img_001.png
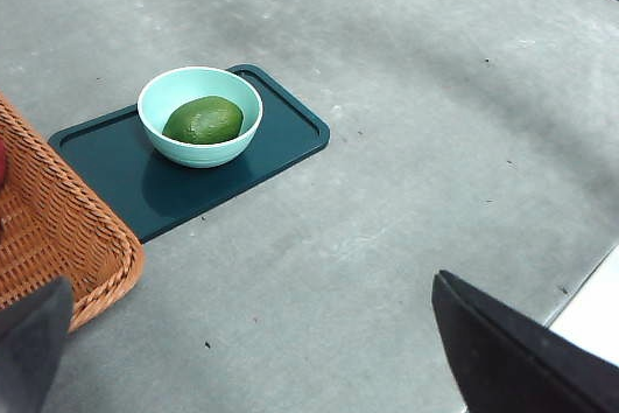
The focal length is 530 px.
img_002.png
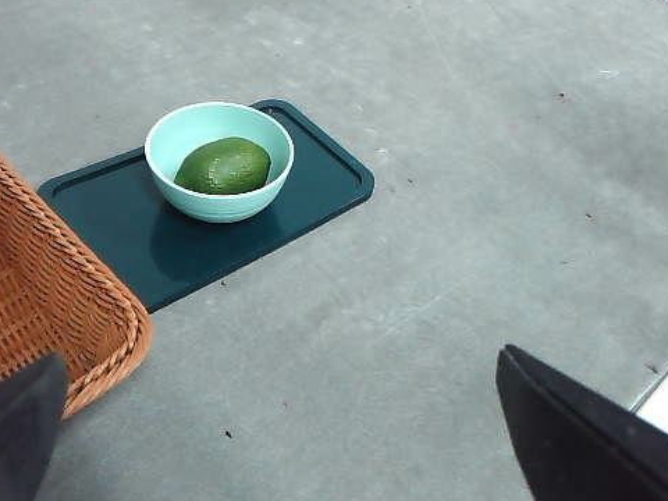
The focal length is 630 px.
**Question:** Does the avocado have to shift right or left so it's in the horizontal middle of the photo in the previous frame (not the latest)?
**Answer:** right

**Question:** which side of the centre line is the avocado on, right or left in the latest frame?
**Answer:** left

